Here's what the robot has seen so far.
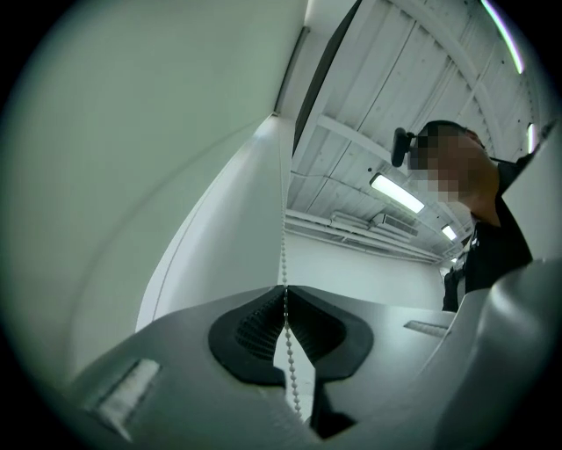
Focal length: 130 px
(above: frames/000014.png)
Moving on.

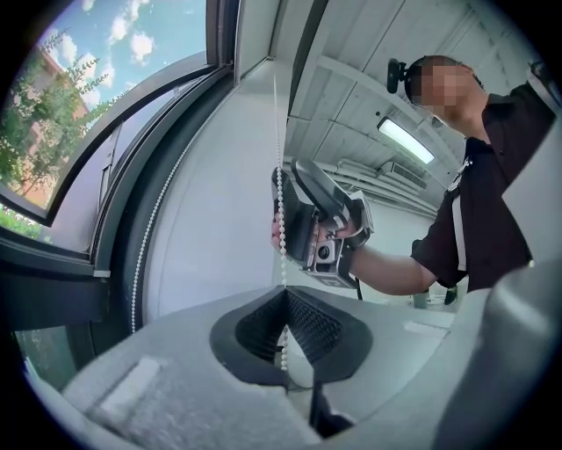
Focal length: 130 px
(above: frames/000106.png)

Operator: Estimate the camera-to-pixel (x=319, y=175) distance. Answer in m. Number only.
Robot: 0.15
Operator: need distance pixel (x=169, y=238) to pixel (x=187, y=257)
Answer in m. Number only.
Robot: 0.05
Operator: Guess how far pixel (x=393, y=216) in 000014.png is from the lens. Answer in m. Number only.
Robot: 1.95
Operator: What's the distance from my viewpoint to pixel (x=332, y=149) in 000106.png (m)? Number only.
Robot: 1.70
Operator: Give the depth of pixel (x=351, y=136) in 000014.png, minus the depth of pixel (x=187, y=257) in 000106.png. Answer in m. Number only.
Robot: 0.84
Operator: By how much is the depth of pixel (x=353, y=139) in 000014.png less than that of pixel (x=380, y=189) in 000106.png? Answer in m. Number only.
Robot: 0.90
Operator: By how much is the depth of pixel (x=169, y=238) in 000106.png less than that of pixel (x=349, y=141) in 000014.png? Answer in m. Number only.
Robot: 1.01
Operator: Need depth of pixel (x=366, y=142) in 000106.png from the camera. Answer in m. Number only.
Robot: 1.48
